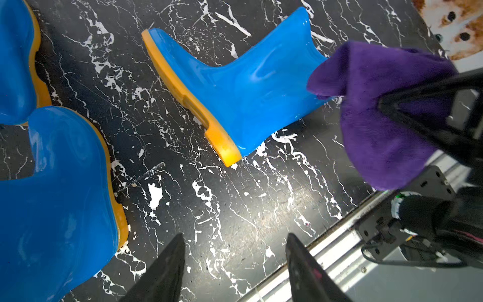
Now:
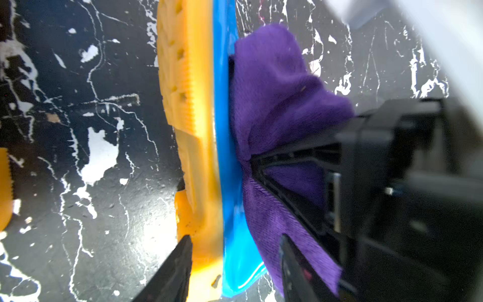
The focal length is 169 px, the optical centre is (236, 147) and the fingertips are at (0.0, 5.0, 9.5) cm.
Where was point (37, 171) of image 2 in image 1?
[133, 210]
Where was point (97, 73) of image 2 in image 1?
[145, 159]
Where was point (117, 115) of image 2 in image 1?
[157, 174]
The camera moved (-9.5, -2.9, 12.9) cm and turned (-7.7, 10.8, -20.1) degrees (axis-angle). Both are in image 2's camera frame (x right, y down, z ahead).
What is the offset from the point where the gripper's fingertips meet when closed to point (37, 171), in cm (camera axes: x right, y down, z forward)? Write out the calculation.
Match in image 1: (133, 210)
Lens distortion: small
Without the rotation = (133, 210) rotated by (7.7, -10.8, 20.1) degrees = (73, 144)
Disparity in x = 73 - 37 = 36 px
Pixels from centre = 73 - 236 = -163 px
Depth = (focal length * move right - pixels from centre * move ahead) / disparity = (169 * (-9.5) - (-163) * 12.9) / 36 = (-1605.5 - (-2102.7)) / 36 = 497.2 / 36 = 13.8 cm
Right of the camera ≈ -16.3 cm
Down from the camera ≈ 1.8 cm
Offset = (right, down, depth) - fingertips = (-16.3, 1.8, 13.8) - (0.0, 5.0, 9.5) = (-16.3, -3.2, 4.3) cm
Is that point where the fingertips would close? no
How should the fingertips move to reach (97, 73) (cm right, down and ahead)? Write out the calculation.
Match in image 1: (145, 159)
Lens distortion: small, but non-square pixels can throw off triangulation
Depth ≈ 13.1 cm
Right of the camera ≈ -10.8 cm
Down from the camera ≈ -5.4 cm
Offset = (right, down, depth) - fingertips = (-10.8, -5.4, 13.1) - (0.0, 5.0, 9.5) = (-10.8, -10.4, 3.6) cm
Is that point where the fingertips would close? no
